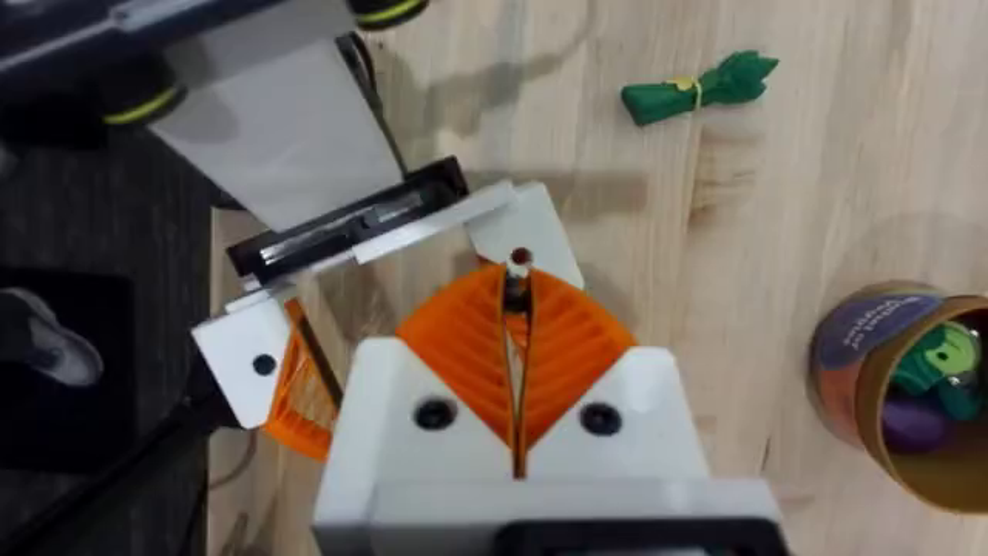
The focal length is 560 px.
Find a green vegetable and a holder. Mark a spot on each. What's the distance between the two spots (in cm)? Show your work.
Green vegetable: at (703, 88), depth ≈ 39.8 cm
Holder: at (869, 365), depth ≈ 36.3 cm
Offset across the image ≈ 21.2 cm
Depth offset = 39.8 − 36.3 = 3.5 cm
Distance = √(offset across the image² + depth offset²) = √(21.2² + 3.5²) = 21.5 cm
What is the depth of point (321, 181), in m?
0.208
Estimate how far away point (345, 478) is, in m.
0.116
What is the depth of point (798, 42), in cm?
41.1
